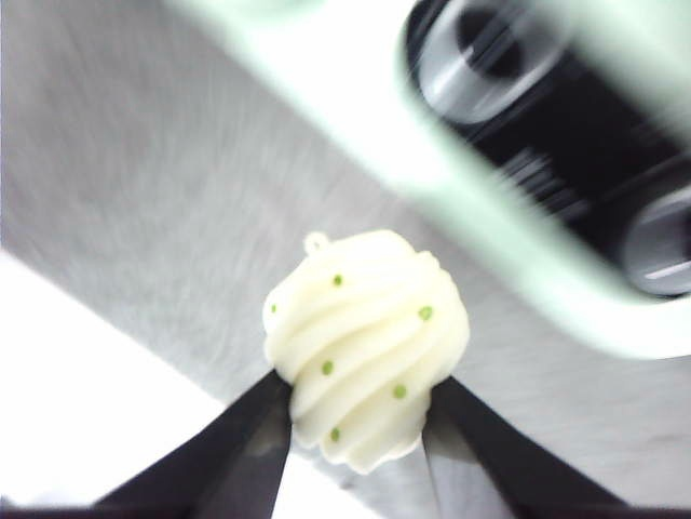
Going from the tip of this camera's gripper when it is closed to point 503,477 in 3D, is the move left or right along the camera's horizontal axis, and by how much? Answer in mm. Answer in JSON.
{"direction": "right", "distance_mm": 21}

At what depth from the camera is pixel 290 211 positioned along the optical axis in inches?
9.14

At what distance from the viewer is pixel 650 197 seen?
153mm

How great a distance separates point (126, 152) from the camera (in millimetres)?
231

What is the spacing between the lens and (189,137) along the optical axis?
0.747 ft

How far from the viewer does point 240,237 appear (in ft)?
0.776

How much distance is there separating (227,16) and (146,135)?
0.092 meters

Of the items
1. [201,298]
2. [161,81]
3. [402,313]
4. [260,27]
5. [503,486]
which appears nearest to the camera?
[503,486]

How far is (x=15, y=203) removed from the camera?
24.1cm

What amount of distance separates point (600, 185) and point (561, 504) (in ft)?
0.415

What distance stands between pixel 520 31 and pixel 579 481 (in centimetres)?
12.1

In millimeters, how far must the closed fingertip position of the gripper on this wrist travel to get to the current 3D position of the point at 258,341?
134

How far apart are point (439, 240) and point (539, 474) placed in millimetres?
163

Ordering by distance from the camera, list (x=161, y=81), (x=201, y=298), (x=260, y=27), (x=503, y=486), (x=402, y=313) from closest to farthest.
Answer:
(x=503, y=486), (x=402, y=313), (x=260, y=27), (x=161, y=81), (x=201, y=298)

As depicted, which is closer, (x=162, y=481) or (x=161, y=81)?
(x=162, y=481)

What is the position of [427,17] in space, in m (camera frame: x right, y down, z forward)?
(0.021, -0.070, 0.143)

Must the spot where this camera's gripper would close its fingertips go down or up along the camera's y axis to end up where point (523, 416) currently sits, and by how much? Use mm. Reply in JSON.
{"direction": "down", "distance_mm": 50}

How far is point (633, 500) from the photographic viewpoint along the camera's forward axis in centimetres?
25.1

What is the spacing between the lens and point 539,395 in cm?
24.3

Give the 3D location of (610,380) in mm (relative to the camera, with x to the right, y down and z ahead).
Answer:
(125, 60, 238)

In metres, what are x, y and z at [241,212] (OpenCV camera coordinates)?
(-0.054, -0.022, 0.234)

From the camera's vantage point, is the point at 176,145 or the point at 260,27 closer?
the point at 260,27

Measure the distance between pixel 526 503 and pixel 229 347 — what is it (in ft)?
0.664

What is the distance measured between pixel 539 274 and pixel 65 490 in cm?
27.7

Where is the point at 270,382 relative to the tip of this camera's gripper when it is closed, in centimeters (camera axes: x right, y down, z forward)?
(-1.9, -0.2, -1.6)

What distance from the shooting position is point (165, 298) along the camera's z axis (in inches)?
9.67
